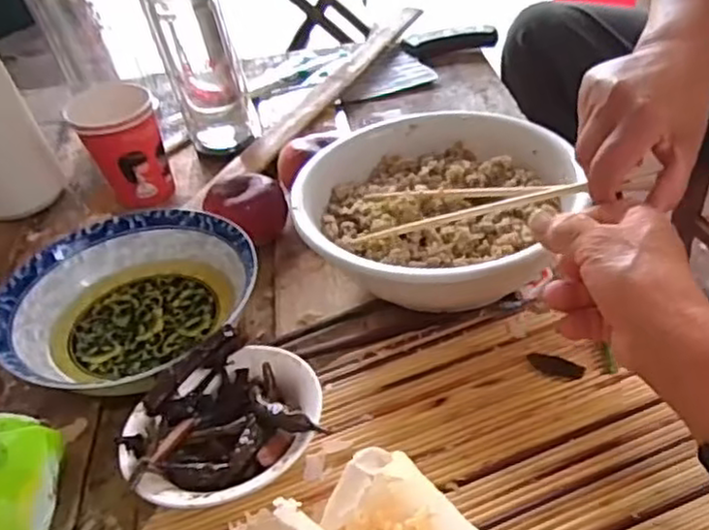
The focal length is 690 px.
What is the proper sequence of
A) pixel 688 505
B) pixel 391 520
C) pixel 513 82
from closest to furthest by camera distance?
pixel 391 520 → pixel 688 505 → pixel 513 82

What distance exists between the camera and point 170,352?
540 millimetres

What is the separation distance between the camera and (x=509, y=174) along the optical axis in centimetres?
56.5

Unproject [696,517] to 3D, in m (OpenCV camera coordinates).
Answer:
(0.188, 0.140, 0.347)

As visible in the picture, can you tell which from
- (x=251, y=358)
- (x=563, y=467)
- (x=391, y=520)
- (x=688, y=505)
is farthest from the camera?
(x=251, y=358)

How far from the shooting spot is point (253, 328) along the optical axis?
0.562 metres

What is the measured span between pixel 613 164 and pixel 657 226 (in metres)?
0.074

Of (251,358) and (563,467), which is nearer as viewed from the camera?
(563,467)

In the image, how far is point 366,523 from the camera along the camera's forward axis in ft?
0.960

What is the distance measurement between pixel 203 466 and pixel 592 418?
23.3cm

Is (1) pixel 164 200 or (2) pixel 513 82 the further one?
(2) pixel 513 82

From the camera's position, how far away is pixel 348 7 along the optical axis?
2107 mm

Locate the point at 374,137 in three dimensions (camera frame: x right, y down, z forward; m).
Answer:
(0.021, -0.109, 0.602)

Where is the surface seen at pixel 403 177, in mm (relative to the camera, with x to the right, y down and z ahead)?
(45, -74, 588)

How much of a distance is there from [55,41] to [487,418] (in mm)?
600

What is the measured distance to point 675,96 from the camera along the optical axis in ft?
1.365

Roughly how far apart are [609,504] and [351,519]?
16.4 cm

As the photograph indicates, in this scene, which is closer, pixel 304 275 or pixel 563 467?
pixel 563 467

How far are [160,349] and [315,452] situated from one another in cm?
16.2

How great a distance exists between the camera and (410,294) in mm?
509

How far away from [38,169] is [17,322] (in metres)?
0.211

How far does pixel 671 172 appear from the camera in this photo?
1.372ft

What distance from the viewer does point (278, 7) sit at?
77.93 inches
